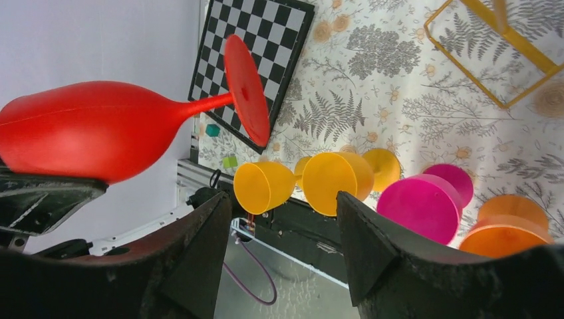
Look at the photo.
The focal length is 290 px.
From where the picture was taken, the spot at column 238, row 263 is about 76 centimeters away.
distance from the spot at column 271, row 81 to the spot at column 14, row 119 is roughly 47 centimeters
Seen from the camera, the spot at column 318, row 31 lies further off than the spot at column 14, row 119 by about 36 centimeters.
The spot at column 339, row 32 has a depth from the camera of 52 centimeters.
